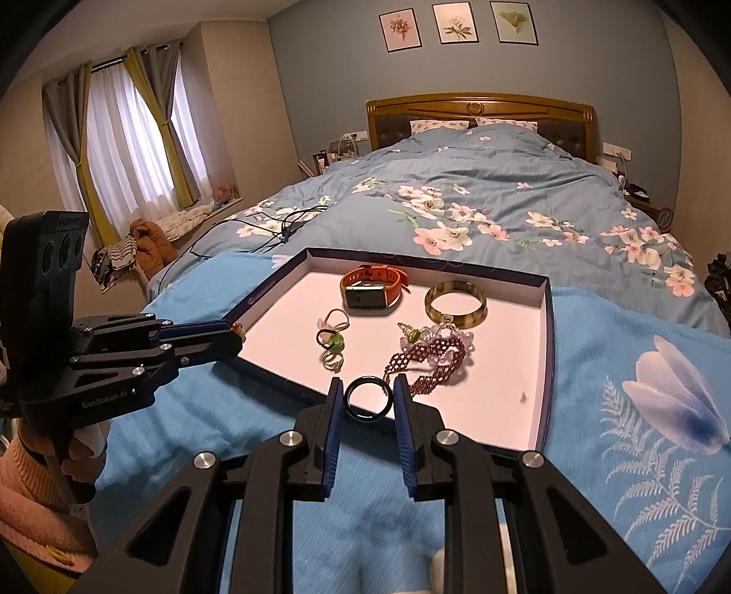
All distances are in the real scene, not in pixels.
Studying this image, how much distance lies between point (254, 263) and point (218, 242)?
48.6 cm

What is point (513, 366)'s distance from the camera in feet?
0.66

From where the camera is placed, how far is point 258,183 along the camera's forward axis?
2.41 meters

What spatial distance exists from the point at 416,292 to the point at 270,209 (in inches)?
36.40

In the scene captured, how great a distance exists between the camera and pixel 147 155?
1685 mm

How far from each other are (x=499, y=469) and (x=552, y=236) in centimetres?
70.1

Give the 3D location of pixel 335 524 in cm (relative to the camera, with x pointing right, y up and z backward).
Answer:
(-1.8, -13.5, -12.9)

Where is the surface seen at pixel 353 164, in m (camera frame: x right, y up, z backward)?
(-0.070, 0.801, -1.584)

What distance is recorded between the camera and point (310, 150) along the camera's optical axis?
2624mm

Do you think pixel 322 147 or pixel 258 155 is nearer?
pixel 258 155

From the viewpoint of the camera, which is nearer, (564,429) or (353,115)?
(564,429)

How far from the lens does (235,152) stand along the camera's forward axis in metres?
2.10

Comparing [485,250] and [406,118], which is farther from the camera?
[406,118]

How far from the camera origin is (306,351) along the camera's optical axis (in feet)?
0.84

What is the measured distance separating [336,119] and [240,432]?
273.8 centimetres

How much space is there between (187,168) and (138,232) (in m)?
0.79

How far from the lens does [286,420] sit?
0.20m

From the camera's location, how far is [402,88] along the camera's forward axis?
1.85 metres

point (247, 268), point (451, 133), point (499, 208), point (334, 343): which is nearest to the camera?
point (334, 343)

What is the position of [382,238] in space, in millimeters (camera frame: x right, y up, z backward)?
(34, 116, -552)

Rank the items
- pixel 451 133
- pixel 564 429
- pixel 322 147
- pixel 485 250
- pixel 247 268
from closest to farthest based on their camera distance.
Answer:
1. pixel 564 429
2. pixel 247 268
3. pixel 485 250
4. pixel 451 133
5. pixel 322 147

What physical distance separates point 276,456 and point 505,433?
0.520 feet

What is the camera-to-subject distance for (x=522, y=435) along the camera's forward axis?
15.4 centimetres
